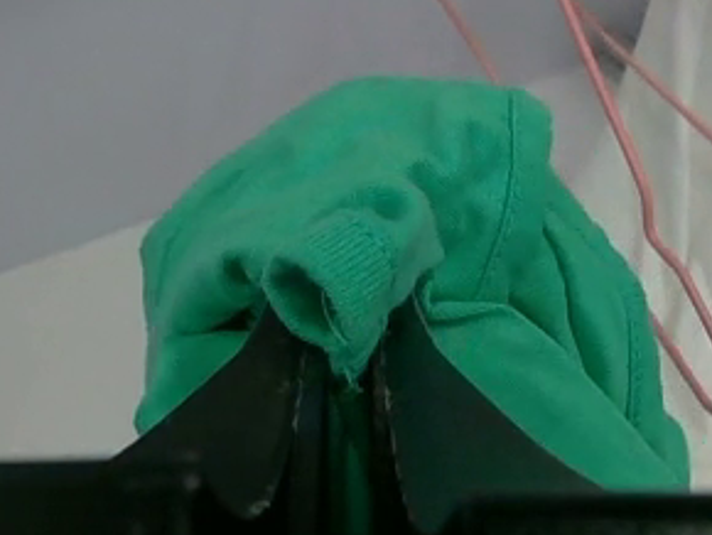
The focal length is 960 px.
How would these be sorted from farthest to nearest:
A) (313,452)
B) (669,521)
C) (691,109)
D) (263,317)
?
(691,109) > (263,317) > (313,452) > (669,521)

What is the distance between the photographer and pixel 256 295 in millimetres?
122

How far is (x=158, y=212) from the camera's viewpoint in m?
0.866

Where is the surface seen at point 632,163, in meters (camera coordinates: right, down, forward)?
(0.208, -0.079, 0.721)

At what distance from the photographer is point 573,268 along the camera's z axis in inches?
6.68

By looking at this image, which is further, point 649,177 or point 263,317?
point 649,177

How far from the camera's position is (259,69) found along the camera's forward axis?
809 millimetres

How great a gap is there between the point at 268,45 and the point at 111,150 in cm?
15.9

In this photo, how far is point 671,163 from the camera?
70.1cm

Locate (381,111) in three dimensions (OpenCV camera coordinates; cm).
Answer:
(0.4, -2.6, 15.5)

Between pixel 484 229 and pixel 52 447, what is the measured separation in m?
0.630

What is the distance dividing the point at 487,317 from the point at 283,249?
52 mm

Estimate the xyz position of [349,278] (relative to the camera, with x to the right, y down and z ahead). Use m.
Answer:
(-0.001, 0.001, 0.110)

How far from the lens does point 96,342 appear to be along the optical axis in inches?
30.69

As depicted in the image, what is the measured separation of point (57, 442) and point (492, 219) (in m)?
0.631

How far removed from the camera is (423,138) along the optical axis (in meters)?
0.151

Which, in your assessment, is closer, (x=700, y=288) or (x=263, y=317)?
(x=263, y=317)

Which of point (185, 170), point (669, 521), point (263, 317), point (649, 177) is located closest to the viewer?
point (669, 521)

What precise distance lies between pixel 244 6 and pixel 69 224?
0.803 ft

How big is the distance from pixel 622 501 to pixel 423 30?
2.827ft

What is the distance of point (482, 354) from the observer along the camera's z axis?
5.75 inches

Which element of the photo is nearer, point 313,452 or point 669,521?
point 669,521

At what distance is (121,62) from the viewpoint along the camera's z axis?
740 mm
